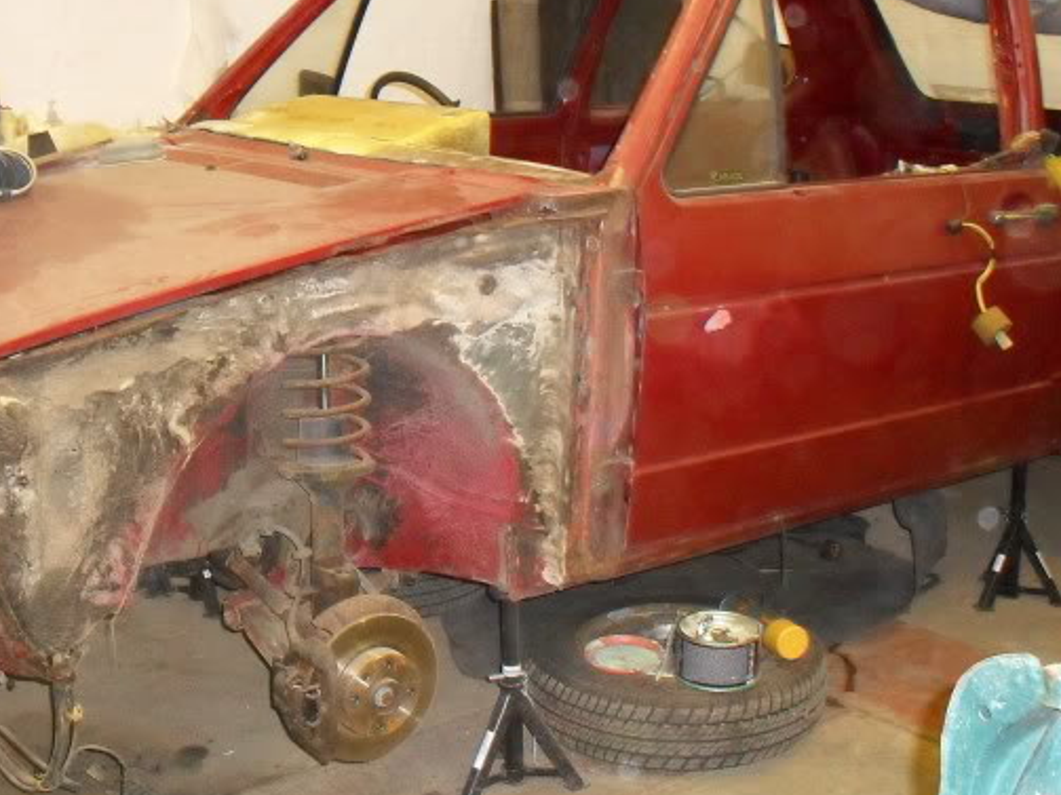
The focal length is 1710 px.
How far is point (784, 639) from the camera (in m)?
3.159
